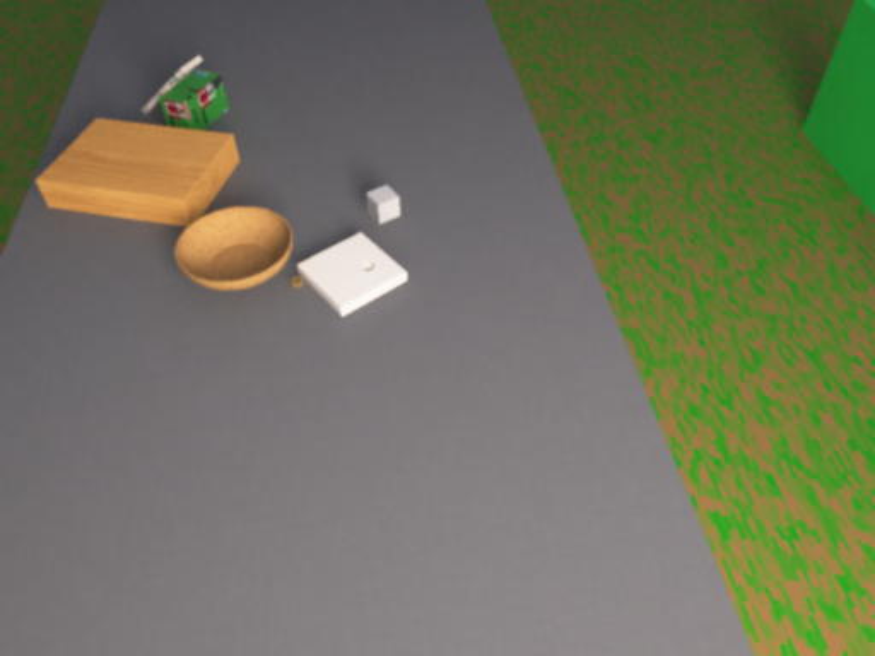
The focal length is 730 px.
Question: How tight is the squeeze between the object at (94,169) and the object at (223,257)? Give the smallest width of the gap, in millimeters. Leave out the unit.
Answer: 41

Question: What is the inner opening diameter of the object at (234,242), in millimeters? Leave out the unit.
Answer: 136

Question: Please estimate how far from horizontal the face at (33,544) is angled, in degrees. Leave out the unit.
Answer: 0

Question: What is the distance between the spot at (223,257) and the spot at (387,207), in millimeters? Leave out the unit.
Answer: 218

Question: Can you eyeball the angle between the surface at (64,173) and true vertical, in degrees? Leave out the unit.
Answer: 90

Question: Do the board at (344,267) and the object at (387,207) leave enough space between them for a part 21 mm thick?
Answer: yes

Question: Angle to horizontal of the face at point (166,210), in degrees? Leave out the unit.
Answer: 90

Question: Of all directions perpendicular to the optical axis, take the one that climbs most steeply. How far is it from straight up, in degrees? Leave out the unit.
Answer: 48

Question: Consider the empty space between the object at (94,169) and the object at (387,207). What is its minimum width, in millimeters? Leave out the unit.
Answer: 218

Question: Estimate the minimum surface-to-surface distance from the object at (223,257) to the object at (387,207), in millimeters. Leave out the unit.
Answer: 118

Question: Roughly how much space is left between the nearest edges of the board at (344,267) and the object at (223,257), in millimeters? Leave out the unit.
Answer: 14

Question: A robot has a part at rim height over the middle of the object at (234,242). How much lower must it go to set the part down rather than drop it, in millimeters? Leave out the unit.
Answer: 36

